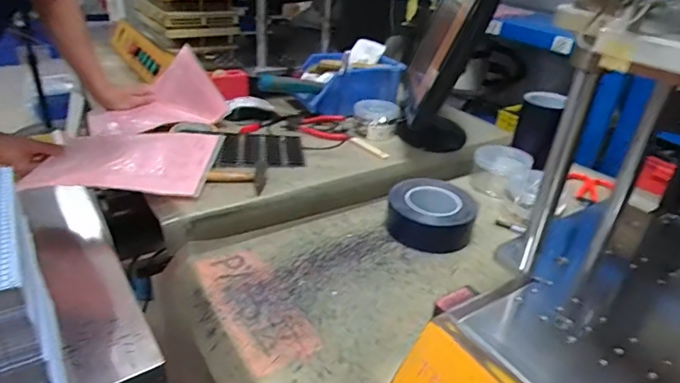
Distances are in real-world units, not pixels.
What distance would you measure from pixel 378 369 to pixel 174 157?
508mm

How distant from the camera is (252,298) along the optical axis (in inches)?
22.25

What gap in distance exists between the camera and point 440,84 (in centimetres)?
83.6

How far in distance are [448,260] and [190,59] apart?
28.40 inches

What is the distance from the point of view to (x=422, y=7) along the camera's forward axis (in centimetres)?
141.7

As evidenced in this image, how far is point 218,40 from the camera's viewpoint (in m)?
1.279

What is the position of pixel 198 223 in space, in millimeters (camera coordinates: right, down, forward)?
(-218, 49, 714)

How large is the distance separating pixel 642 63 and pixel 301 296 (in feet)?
1.385

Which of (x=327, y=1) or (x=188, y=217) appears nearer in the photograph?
(x=188, y=217)

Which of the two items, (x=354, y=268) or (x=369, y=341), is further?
(x=354, y=268)

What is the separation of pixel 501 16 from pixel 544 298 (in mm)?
1754

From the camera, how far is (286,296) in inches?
22.49

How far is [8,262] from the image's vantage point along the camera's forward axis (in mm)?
616

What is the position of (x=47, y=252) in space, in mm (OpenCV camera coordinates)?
(-436, 90, 689)

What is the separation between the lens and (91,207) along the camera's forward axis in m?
0.924

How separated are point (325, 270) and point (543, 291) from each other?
27.2 cm

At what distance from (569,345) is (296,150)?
64.7 centimetres

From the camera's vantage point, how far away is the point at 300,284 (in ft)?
1.943

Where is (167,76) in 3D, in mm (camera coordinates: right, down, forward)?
(-385, -257, 1032)

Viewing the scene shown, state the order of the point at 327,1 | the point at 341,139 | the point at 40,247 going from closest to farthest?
the point at 40,247 → the point at 341,139 → the point at 327,1

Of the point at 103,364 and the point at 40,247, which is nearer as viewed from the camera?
the point at 103,364

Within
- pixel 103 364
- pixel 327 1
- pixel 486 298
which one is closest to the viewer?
pixel 486 298

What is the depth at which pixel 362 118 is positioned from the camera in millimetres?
1028
